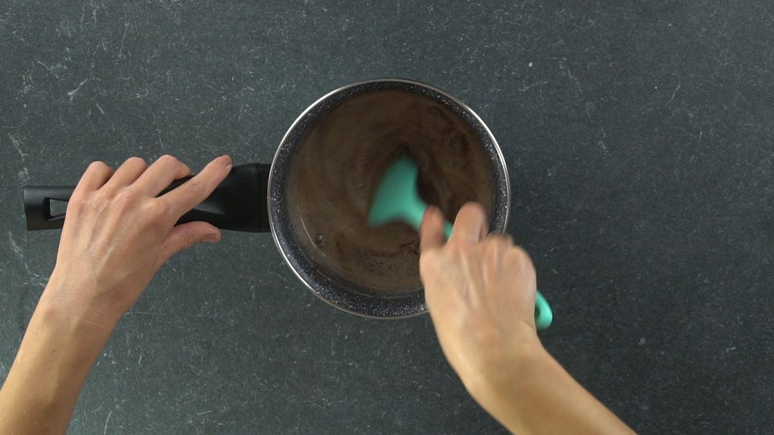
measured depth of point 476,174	70cm
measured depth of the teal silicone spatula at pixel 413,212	71cm
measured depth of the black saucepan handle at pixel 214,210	64cm
